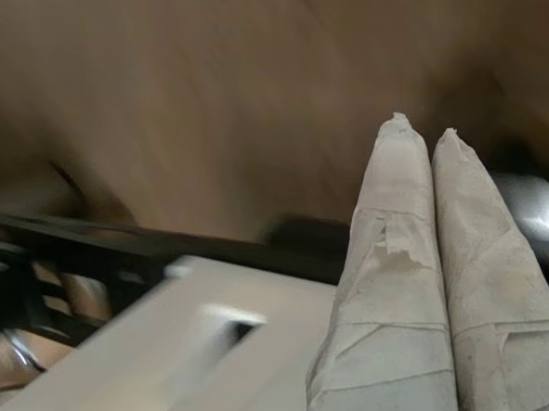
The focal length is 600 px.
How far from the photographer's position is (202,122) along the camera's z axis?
4.062 ft

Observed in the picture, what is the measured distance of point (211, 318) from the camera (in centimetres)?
48.9

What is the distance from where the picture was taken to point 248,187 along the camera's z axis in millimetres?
1267

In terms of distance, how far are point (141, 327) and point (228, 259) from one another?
4.25 inches

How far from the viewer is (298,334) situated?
0.441 meters

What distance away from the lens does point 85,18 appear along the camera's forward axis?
1.271 metres

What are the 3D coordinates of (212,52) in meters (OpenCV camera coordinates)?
(-0.110, -0.287, 1.154)

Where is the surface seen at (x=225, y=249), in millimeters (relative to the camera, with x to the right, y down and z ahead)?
(-42, 40, 567)

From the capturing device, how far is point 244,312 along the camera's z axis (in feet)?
1.583

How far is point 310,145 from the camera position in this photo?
1146mm

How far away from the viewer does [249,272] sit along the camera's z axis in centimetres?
53.3

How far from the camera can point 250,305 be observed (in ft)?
1.602

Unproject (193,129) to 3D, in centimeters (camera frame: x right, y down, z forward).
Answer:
(-15.5, -15.5, 126.0)
